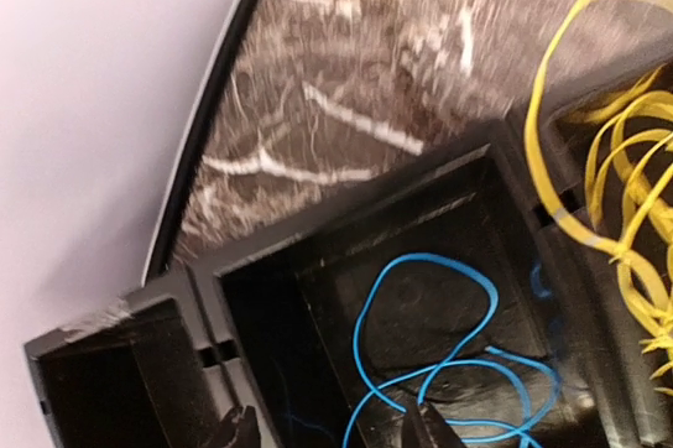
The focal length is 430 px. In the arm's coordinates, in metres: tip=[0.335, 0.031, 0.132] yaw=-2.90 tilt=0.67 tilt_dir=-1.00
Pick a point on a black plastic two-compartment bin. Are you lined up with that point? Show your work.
Black plastic two-compartment bin: at (250, 327)
Spot straight below the gripper: (384, 355)
Offset right in the image ≈ -0.042 m
Offset up in the image ≈ 0.020 m
Image right, in the arm's axes = (cos(yaw), sin(yaw)) = (cos(-2.90), sin(-2.90)) = (-0.971, -0.239)
Image up, in the arm's axes = (-sin(yaw), cos(yaw)) = (0.239, -0.971)
Move = offset right · image right + offset up · image up = -0.042 · (-0.971, -0.239) + 0.020 · (0.239, -0.971) = (0.046, -0.009) m
Target = tip + move = (0.335, 0.031) + (0.046, -0.009) = (0.381, 0.022) m
Distance to move = √(0.046² + (-0.009)²) = 0.047 m
Lined up (within 0.02 m)? 0.047 ≥ 0.02, so no
